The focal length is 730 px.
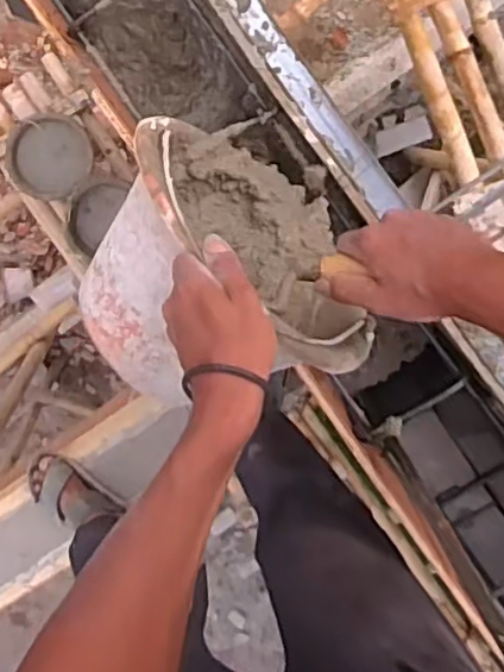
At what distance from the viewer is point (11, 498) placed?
1426 millimetres

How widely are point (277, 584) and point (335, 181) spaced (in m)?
0.46

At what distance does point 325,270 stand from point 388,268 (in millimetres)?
55

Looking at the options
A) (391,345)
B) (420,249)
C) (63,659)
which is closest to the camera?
(63,659)

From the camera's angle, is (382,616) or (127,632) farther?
(382,616)

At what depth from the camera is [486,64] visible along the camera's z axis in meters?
2.25

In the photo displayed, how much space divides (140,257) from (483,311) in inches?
9.94

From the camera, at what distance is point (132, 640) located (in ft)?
1.42

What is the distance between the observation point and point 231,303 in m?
0.48

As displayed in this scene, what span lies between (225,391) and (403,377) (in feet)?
1.85

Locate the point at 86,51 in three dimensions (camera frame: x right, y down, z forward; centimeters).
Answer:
(-16.7, -29.0, 70.0)

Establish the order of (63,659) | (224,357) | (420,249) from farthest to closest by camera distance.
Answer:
(420,249)
(224,357)
(63,659)

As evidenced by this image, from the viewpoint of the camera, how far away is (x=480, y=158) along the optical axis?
237.4 centimetres

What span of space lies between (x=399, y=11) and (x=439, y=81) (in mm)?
249

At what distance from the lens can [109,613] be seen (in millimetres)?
430

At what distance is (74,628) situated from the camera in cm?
42.7

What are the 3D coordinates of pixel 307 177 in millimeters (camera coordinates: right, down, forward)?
(55, -159, 731)

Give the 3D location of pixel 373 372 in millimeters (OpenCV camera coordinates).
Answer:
(144, 36, 970)

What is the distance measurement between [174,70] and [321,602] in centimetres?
57.9

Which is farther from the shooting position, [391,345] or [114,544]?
[391,345]

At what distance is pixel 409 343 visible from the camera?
975 millimetres

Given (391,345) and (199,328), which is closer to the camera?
(199,328)

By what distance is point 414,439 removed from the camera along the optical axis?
3.369ft
